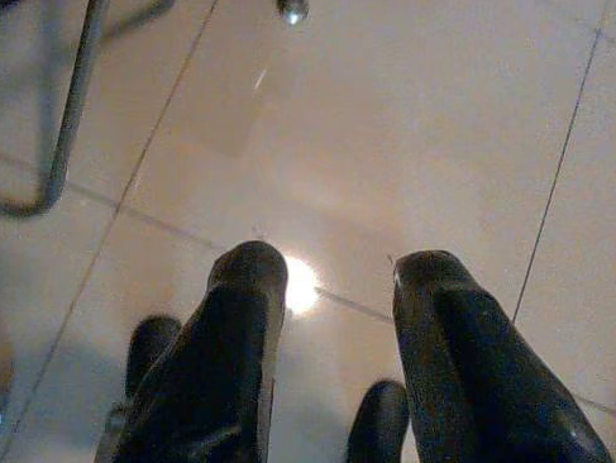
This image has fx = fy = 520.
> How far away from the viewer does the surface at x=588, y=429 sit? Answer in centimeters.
6 cm.
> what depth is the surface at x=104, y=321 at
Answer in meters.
0.61 m.
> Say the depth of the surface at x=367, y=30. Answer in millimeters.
718 mm.
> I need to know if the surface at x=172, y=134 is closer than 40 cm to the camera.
Nope.
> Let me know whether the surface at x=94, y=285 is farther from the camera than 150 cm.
Nope.
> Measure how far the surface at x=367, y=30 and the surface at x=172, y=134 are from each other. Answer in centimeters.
31 cm.
